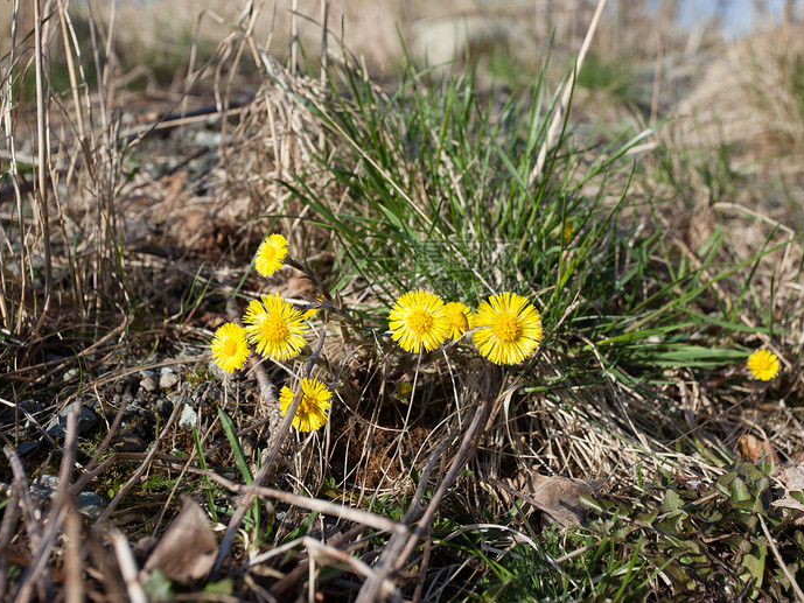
The distance from the camera to the yellow flower cluster at (274, 339) comes out to 29.3 cm.
The brown fallen leaf at (557, 496) lies at a distance from the rock at (82, 499) of about 19.8 cm.
In camera coordinates, the rock at (82, 499) has a depth of 29.5 cm.
The distance from the camera to point (434, 416) comes out to 35.5 cm.
From the viewpoint of this photo, the yellow flower at (507, 328) is 30.2 cm away.
The straight-line distance between point (715, 406) and point (107, 414) is 30.9 cm.
The photo places the brown fallen leaf at (557, 496) at a depth of 31.6 cm.
